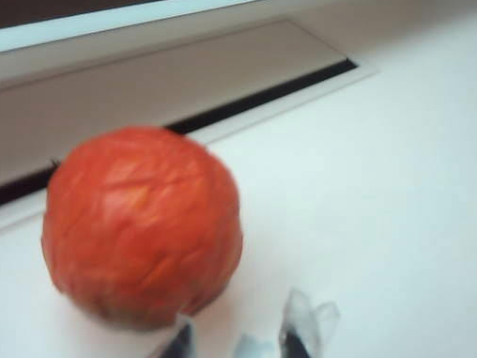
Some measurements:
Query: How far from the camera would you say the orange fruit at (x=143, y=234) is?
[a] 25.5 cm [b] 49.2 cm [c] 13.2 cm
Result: [c] 13.2 cm
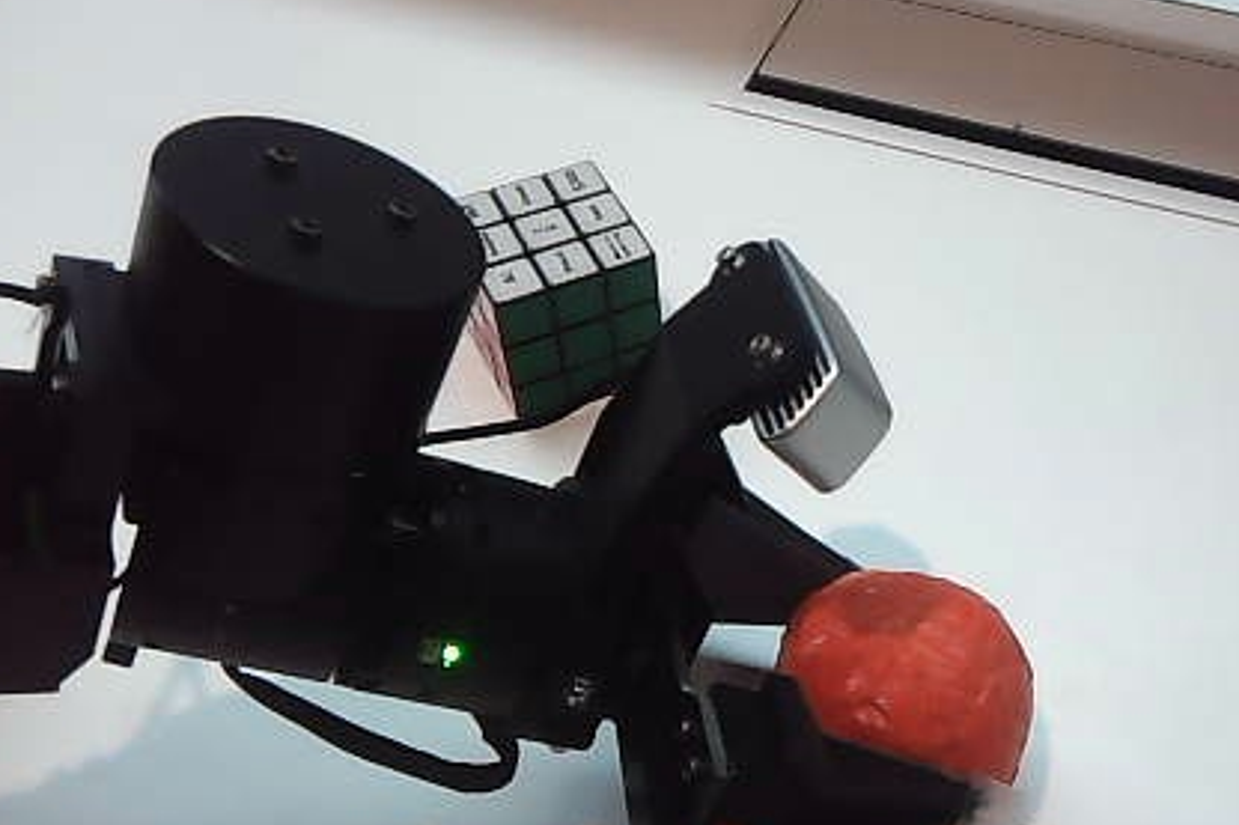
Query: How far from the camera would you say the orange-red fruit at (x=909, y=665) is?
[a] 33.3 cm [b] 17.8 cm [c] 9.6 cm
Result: [a] 33.3 cm
